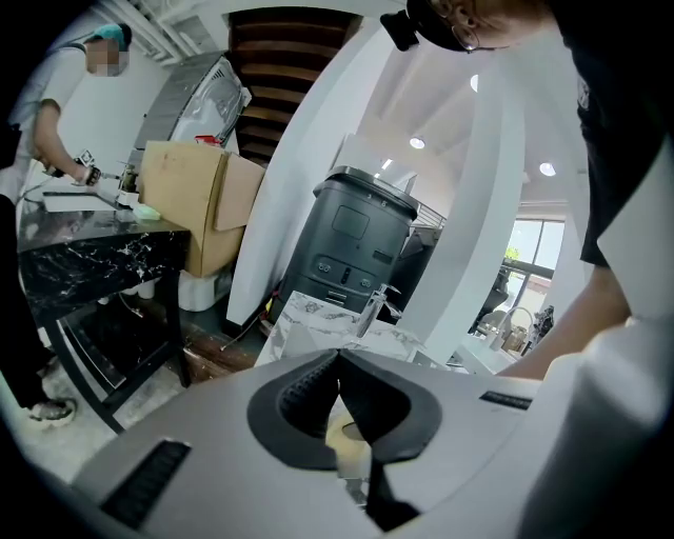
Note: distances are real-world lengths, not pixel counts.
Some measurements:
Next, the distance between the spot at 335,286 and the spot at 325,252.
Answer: roughly 0.181 m
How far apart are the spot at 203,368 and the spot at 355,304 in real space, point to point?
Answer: roughly 0.819 m
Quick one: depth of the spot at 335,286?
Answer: roughly 0.795 m
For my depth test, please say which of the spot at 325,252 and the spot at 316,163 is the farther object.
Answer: the spot at 316,163
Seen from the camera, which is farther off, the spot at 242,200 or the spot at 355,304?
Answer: the spot at 355,304
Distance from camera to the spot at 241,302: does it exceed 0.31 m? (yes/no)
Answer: yes
